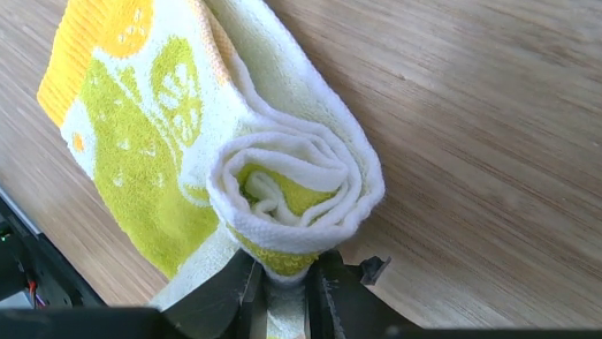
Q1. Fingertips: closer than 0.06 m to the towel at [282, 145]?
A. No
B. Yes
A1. B. Yes

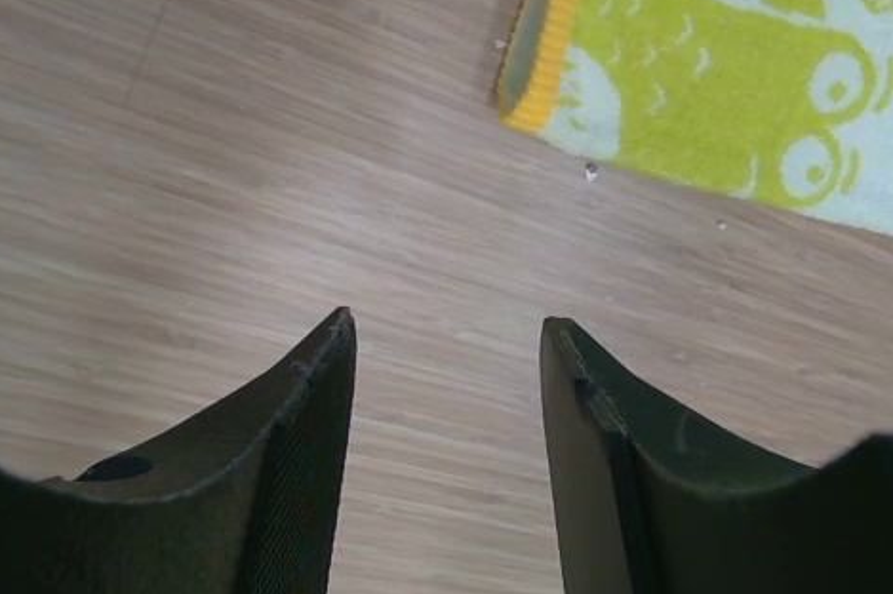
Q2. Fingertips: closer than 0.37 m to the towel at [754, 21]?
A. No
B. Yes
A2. B. Yes

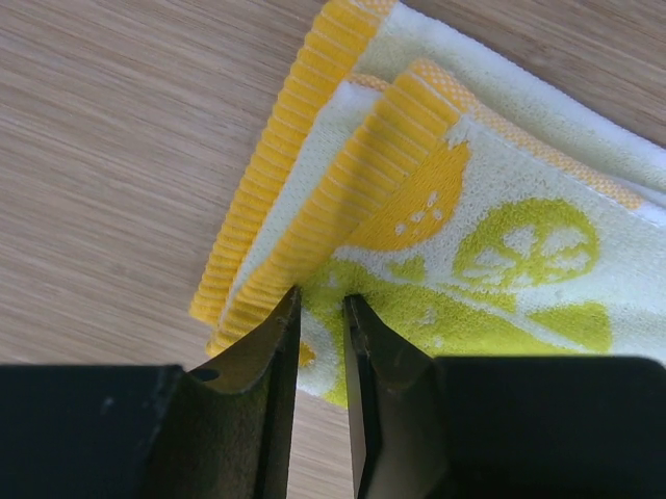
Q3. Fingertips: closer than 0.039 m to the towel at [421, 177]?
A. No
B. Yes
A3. A. No

